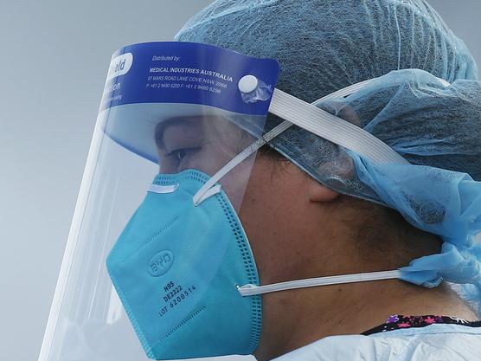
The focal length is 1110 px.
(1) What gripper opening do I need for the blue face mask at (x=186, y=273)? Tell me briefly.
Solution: About 10.9cm, judging by the image.
